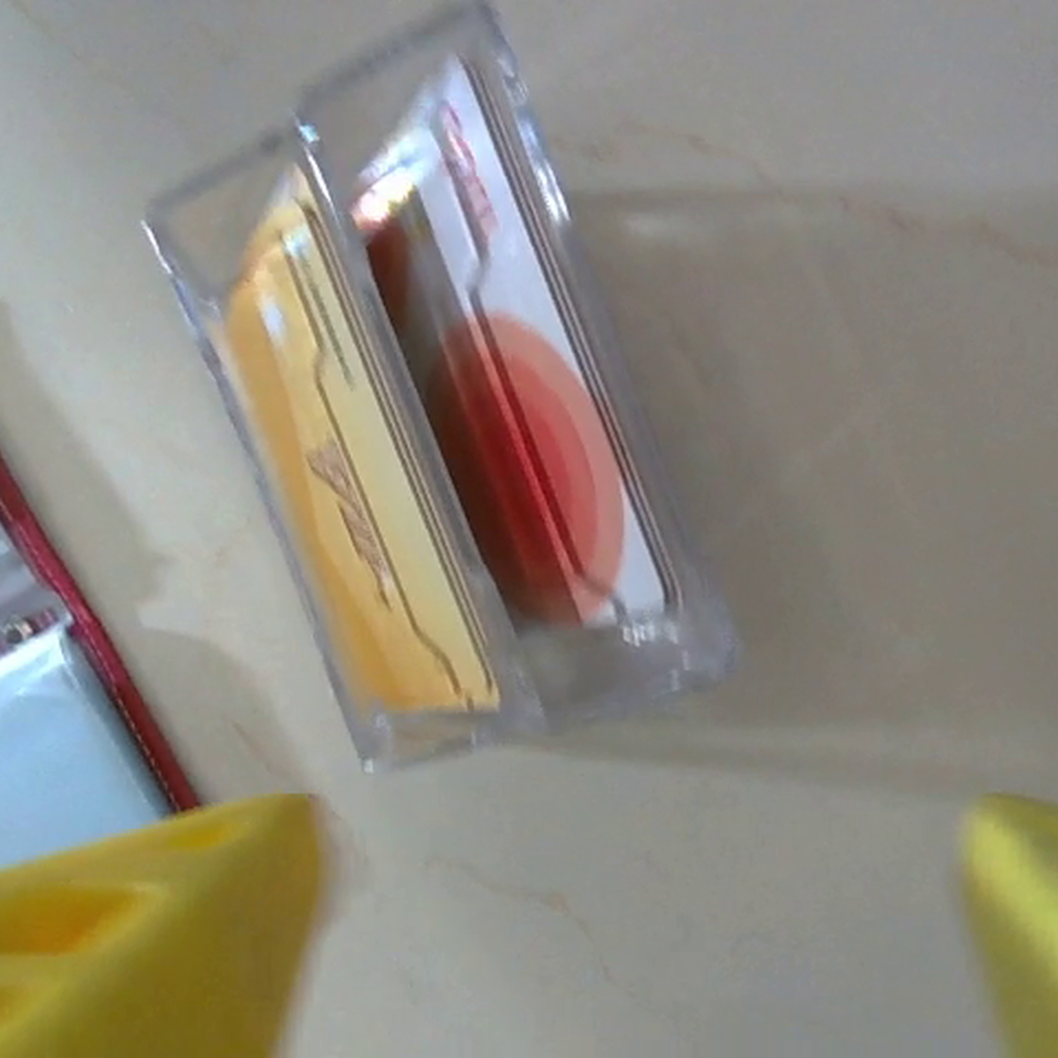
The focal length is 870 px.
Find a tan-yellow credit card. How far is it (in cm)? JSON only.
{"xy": [393, 596], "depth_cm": 15.8}
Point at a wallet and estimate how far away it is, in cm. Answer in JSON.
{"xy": [54, 759], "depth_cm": 18.7}
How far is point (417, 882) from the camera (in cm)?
19.4
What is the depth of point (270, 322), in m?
0.16
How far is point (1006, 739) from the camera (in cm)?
18.5
